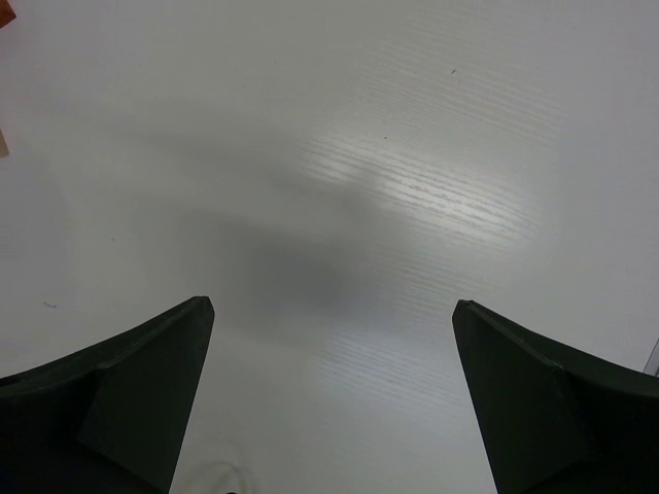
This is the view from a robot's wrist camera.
Operator: Check whether the distance from the camera to the surface at (224,198) exceeds 20 inches.
Robot: No.
Operator: Identify the one closer to the camera: the surface at (326,334) or the surface at (51,385).
Robot: The surface at (51,385).
Operator: Compute the norm of the vector from the surface at (224,198) to the surface at (246,277).
Robot: 2.3 inches.
Operator: Report the depth value at the surface at (570,226).
Robot: 11.0 inches.
